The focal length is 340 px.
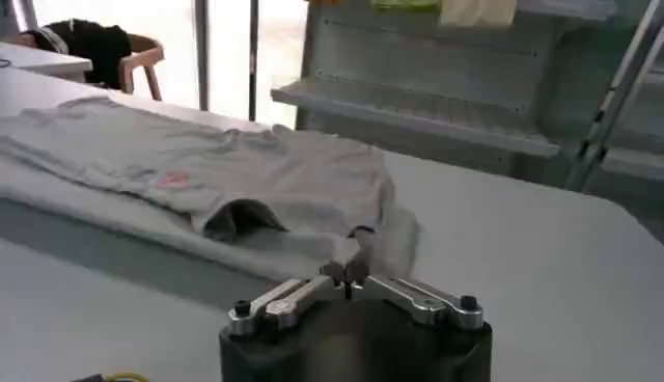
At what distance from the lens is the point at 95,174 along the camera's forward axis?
37.2 cm

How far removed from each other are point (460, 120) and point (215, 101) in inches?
54.99

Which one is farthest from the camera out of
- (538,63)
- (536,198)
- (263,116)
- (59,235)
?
(263,116)

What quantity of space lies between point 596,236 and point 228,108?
1.85m

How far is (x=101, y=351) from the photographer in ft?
0.65

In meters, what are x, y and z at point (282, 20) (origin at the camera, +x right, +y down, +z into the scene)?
(-0.253, -0.837, 1.618)

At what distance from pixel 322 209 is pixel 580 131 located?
950mm

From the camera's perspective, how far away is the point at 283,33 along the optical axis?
164.1 cm

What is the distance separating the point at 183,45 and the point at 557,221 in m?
2.04

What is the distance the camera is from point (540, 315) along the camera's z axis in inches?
10.84

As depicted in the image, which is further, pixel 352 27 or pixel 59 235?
pixel 352 27

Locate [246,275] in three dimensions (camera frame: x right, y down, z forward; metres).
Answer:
(-0.071, 0.062, 0.273)

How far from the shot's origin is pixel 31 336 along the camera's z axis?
20.0 cm

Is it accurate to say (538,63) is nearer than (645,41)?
No

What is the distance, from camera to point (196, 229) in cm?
30.6

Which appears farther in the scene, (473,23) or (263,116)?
(263,116)

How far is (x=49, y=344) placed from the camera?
19.7 cm

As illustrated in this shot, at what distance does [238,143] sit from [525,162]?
1174 millimetres

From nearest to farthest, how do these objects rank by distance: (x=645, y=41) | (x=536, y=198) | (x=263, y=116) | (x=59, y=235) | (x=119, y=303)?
(x=119, y=303) < (x=59, y=235) < (x=536, y=198) < (x=645, y=41) < (x=263, y=116)

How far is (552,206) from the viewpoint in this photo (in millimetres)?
464

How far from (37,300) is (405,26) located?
1.37 m

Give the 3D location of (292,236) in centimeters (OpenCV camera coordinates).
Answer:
(-4.1, 3.6, 31.8)

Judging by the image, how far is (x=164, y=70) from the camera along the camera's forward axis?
1.99 metres
